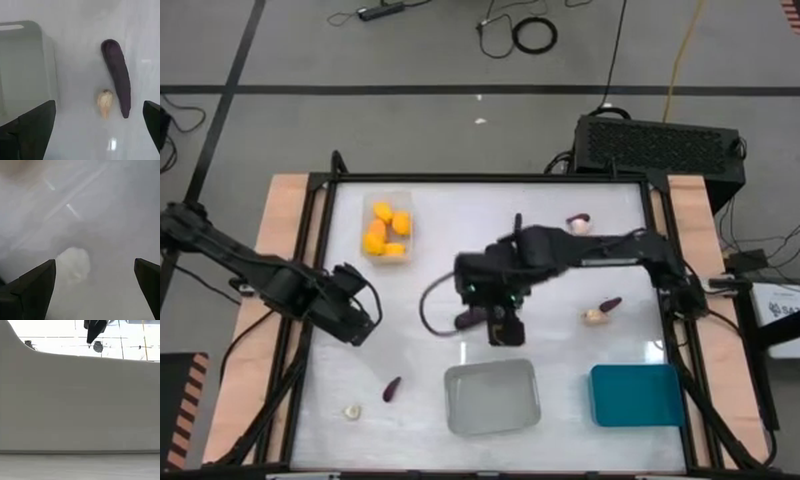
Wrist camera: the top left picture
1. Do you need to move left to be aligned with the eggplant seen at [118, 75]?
Nope.
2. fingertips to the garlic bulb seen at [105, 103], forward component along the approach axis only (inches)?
I'd say 6.1 inches.
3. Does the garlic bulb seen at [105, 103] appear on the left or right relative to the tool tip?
From what I can see, right.
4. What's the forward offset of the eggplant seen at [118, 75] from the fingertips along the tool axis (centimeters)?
Around 16.8 centimeters forward.
